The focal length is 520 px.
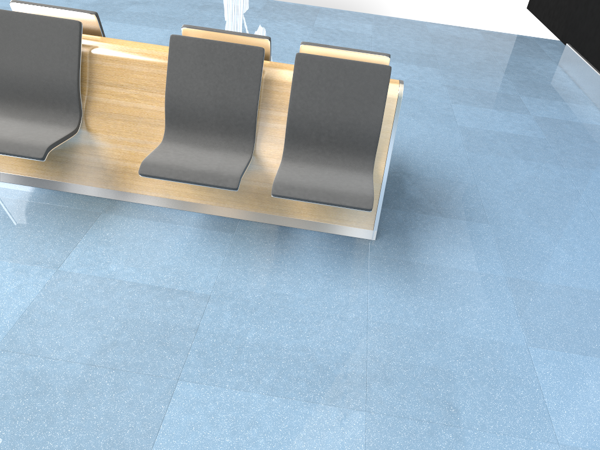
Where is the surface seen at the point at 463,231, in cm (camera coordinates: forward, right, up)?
(309, 97, -4)

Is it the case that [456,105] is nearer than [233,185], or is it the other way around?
[233,185]

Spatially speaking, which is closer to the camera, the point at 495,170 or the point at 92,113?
the point at 92,113

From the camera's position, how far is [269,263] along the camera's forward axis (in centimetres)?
266

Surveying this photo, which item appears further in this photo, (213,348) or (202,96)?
(202,96)

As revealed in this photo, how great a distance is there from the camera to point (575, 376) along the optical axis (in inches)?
88.9

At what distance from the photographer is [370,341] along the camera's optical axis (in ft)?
7.52

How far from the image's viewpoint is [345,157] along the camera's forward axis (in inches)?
109

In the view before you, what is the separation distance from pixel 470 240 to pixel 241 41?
5.62ft

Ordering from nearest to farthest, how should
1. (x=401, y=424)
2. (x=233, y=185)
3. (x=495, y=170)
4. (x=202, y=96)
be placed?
(x=401, y=424), (x=233, y=185), (x=202, y=96), (x=495, y=170)

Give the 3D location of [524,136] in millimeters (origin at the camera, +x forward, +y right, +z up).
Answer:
(4330, 1868, 735)

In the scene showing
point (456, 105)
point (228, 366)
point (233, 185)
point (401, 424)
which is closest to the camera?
point (401, 424)

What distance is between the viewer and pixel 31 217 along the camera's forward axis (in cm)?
275

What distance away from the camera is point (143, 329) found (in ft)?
7.27

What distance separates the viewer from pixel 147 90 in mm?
2799

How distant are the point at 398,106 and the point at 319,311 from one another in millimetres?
1147

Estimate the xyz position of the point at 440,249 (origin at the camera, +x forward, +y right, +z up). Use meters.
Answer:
(2.91, 0.79, -0.14)

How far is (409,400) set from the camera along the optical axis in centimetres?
206

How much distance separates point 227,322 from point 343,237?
2.99ft

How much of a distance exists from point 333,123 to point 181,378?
146cm

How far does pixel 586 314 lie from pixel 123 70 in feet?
8.87

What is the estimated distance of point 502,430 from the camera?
2.00 metres

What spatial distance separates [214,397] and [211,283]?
2.11ft
